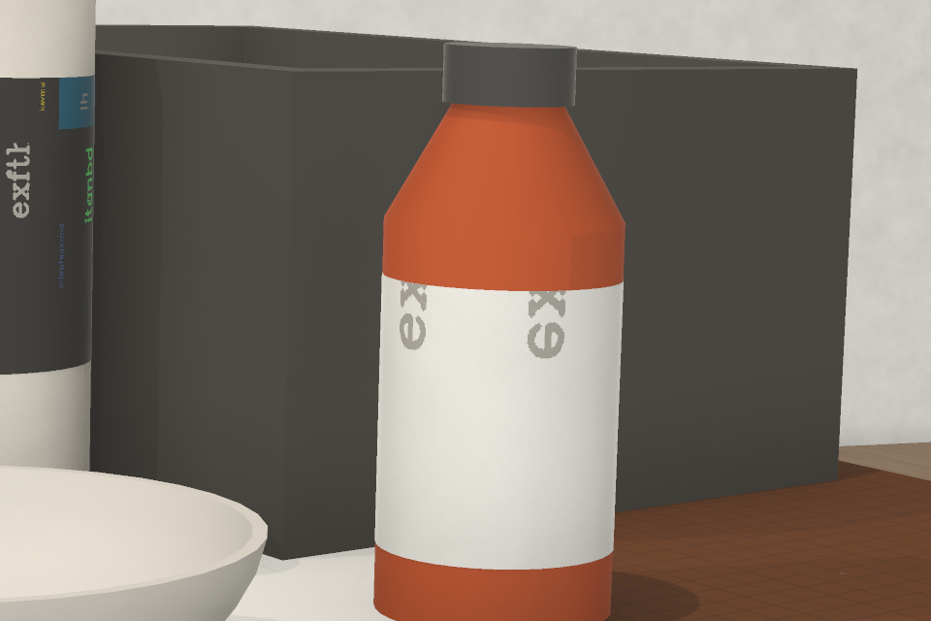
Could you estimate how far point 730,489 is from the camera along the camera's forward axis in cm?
77.7

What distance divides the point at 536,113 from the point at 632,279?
0.460ft

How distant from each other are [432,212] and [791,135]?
0.199 metres

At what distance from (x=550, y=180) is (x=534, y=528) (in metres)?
0.077

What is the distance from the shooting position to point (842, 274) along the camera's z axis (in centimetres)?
79.6

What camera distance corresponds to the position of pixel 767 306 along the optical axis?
777mm

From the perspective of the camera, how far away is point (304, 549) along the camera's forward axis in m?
0.682

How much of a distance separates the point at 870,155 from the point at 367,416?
13.786ft

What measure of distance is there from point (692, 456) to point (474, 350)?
17.7cm

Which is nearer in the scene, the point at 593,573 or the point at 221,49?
the point at 593,573

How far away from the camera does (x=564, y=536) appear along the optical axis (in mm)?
611

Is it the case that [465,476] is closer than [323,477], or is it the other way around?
[465,476]

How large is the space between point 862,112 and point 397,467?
425.8 centimetres

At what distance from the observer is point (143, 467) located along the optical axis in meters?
0.724

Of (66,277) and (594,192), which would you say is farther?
(66,277)

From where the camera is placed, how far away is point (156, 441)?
71.8cm

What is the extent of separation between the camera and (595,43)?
4.586m

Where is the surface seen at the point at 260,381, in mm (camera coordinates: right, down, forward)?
(-51, 18, 680)

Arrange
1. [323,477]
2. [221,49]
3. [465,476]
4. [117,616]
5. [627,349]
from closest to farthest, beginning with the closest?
[117,616]
[465,476]
[323,477]
[627,349]
[221,49]

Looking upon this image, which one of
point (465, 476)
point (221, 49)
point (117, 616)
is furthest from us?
point (221, 49)

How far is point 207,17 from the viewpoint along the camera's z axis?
4324mm

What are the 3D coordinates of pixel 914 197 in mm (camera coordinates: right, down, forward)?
(794, -200, 4862)

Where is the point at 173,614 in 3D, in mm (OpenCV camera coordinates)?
(-54, 56, 505)
